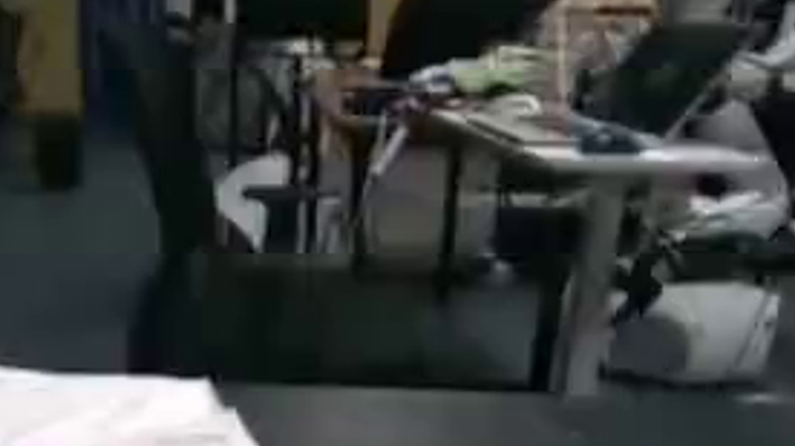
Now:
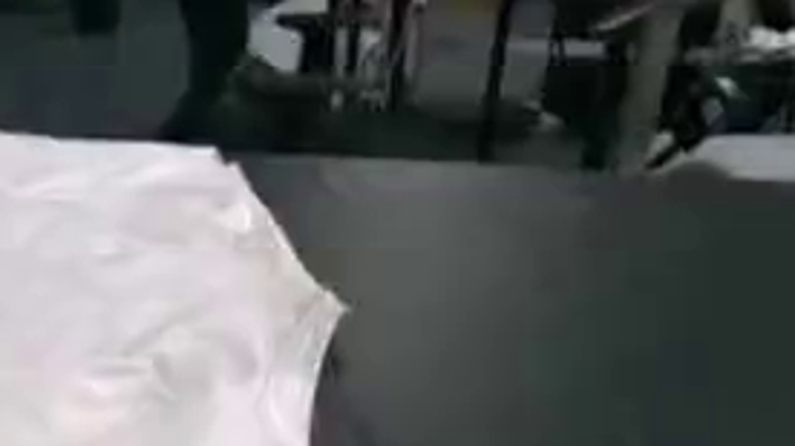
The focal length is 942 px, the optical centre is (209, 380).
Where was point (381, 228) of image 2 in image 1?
out of view
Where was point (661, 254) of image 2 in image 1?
out of view
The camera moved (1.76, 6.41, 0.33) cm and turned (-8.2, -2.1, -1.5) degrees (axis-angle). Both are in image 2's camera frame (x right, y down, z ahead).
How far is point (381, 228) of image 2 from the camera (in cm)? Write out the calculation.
Match in image 1: out of view, so can't triangulate
Depth ≈ 49.6 cm
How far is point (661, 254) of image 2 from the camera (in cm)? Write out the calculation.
Match in image 1: out of view, so can't triangulate
Depth ≈ 47.0 cm
